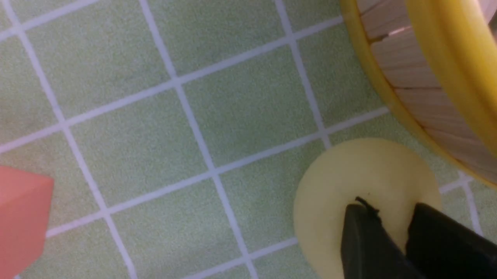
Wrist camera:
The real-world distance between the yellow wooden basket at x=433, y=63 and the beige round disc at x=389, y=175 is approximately 4.1 centimetres.
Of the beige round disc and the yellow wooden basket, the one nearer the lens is the yellow wooden basket.
